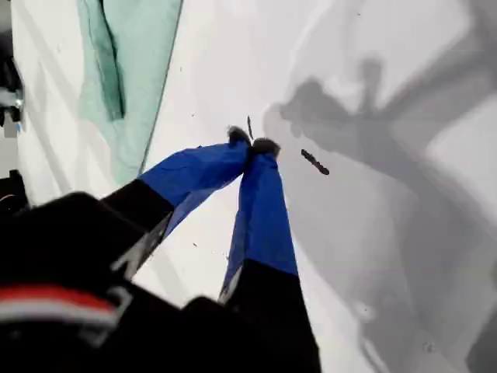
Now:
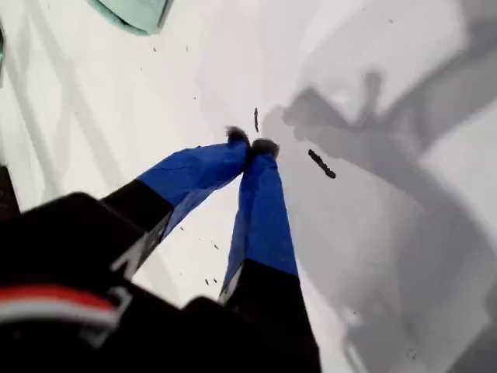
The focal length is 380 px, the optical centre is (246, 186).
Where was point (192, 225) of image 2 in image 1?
[203, 239]
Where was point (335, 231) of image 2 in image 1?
[337, 228]
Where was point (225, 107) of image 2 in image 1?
[221, 120]
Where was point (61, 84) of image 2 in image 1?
[76, 120]
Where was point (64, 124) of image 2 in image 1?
[82, 158]
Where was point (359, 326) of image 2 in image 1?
[373, 321]
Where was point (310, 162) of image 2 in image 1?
[304, 161]
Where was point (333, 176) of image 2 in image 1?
[327, 173]
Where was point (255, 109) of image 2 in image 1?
[248, 118]
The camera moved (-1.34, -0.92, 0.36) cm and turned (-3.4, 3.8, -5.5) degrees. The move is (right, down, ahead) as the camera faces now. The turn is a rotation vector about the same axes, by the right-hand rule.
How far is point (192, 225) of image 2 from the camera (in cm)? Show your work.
In image 1: (203, 239)
Lens distortion: small
Corrected for the turn = (203, 239) rotated by (3.4, -3.8, 5.5) degrees = (174, 211)
Shift in x = 174 - 192 = -18 px
Pixels from centre = 174 - 246 = -72 px
Depth = (focal length · move right - pixels from centre · move ahead) / shift = (380 · (-1.34) - (-72) · 0.36) / (-18) = (-509.2 - (-25.92)) / (-18) = -483.28 / (-18) = 26.8 cm
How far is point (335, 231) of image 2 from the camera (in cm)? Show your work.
In image 1: (337, 228)
Lens distortion: small
Corrected for the turn = (337, 228) rotated by (3.4, -3.8, 5.5) degrees = (307, 212)
Shift in x = 307 - 335 = -28 px
Pixels from centre = 307 - 246 = 61 px
Depth = (focal length · move right - pixels from centre · move ahead) / shift = (380 · (-1.34) - 61 · 0.36) / (-28) = (-509.2 - 21.96) / (-28) = -531.16 / (-28) = 19.0 cm
